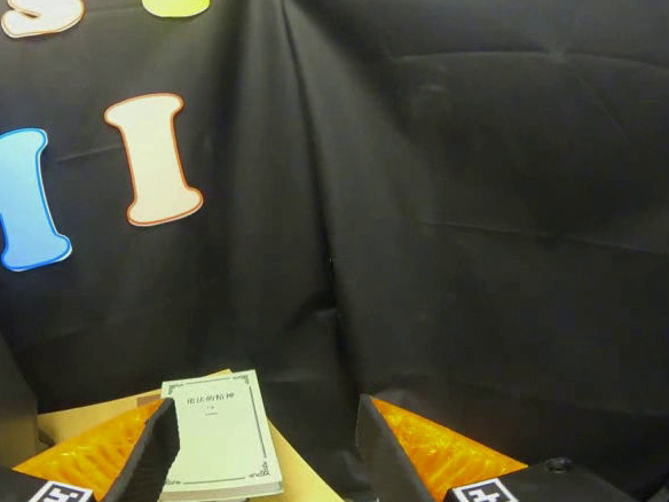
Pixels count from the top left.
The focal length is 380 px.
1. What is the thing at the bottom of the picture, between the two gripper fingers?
It is a pale book with Chinese characters on its cover.
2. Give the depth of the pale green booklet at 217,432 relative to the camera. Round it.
42 centimetres
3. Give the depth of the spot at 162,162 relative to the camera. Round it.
65 centimetres
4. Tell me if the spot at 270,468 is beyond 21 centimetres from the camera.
yes
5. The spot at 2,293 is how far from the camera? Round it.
46 centimetres
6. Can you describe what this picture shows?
A gripper with two orange-lined fingers is near a pale book with Chinese writing on its cover, in front of a black cloth backdrop with colourful cut-out letters.
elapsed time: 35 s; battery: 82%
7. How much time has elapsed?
35 s
